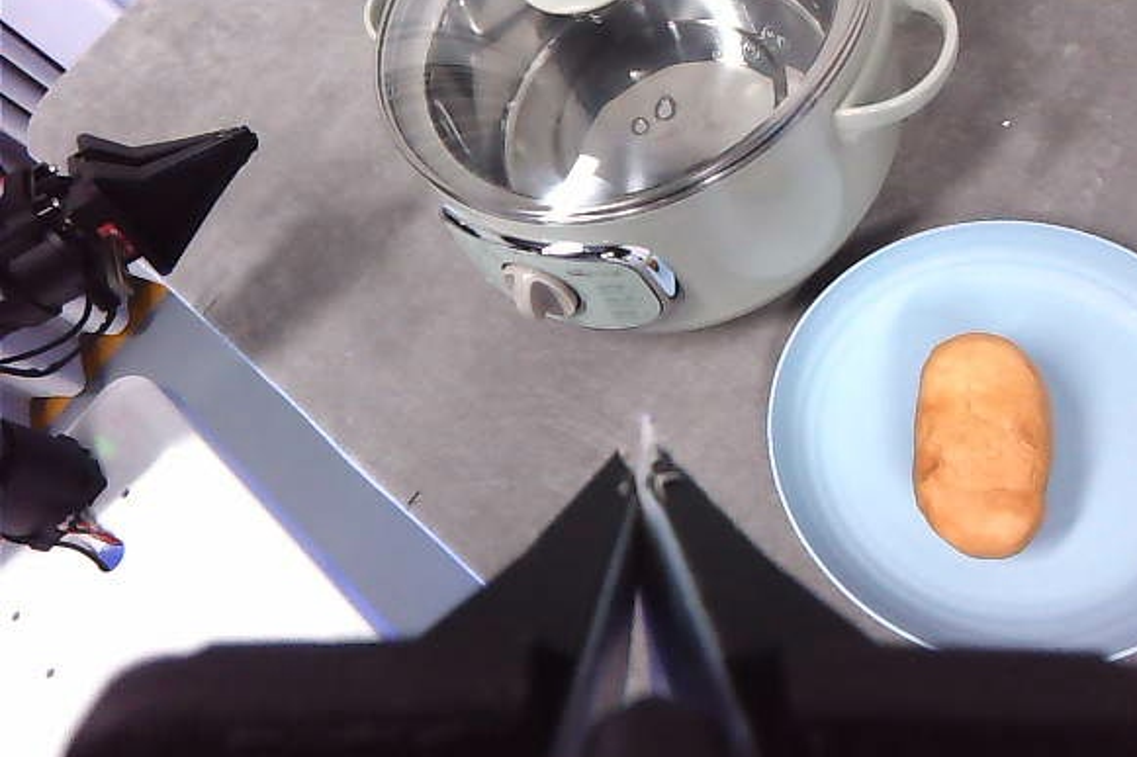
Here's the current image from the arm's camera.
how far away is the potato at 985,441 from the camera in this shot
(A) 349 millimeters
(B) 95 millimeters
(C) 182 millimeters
(A) 349 millimeters
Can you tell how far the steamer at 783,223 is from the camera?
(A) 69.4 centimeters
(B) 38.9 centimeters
(B) 38.9 centimeters
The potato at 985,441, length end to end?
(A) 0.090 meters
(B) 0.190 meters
(A) 0.090 meters
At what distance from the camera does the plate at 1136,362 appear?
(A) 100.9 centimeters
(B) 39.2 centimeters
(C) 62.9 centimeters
(B) 39.2 centimeters
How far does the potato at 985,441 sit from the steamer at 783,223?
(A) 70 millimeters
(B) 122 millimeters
(B) 122 millimeters
